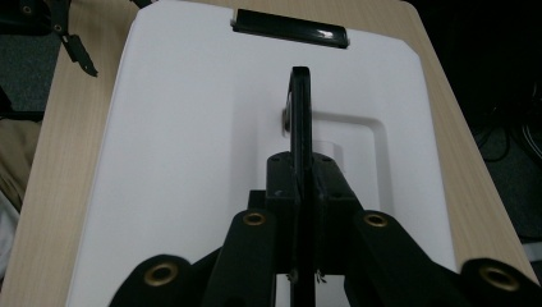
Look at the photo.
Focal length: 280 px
- For my lab report, what is the width of the black latch at (x=290, y=30), in m? Digits only.
= 0.012
- What is the true length of the black latch at (x=290, y=30), not its size in pixels, in m? Digits only.
= 0.065
- Of the lid at (x=192, y=159) and the black latch at (x=290, y=30), which is a longer way from the camera?
= black latch
